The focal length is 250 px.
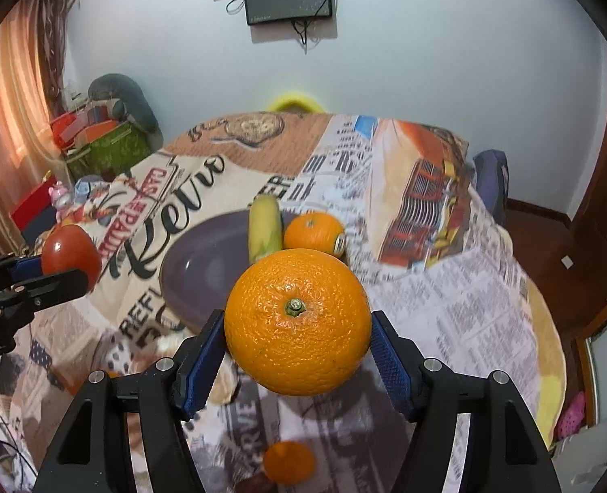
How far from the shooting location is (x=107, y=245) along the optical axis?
291 millimetres

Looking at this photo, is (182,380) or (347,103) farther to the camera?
(347,103)

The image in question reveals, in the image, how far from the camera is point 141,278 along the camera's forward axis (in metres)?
0.247

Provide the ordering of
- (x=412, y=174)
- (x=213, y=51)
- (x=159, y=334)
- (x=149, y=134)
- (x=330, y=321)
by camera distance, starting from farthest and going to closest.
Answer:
(x=149, y=134) → (x=213, y=51) → (x=412, y=174) → (x=159, y=334) → (x=330, y=321)

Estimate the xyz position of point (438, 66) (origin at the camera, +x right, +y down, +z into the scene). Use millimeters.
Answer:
(654, -870, 843)

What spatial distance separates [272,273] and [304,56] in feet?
4.129

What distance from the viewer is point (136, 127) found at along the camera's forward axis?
3.856 feet

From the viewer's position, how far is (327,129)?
497 mm

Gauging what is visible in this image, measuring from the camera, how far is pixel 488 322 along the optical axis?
0.191 metres

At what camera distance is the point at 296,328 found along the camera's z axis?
88 millimetres

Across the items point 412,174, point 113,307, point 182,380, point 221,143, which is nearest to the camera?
point 182,380

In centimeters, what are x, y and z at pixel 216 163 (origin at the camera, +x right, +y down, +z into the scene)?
(-15.1, -14.6, 40.5)

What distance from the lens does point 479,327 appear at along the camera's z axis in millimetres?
189

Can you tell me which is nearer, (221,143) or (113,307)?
(113,307)

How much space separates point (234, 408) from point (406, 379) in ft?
0.482

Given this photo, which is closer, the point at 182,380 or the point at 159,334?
the point at 182,380

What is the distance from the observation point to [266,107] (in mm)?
1171

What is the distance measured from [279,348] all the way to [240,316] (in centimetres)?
2.1

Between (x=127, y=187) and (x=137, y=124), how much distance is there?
4.045ft

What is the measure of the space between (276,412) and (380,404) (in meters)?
0.080

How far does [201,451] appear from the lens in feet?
0.412

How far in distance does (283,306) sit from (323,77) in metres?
1.260

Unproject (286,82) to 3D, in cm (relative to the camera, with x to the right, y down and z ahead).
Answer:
(-7.8, -82.2, 106.2)
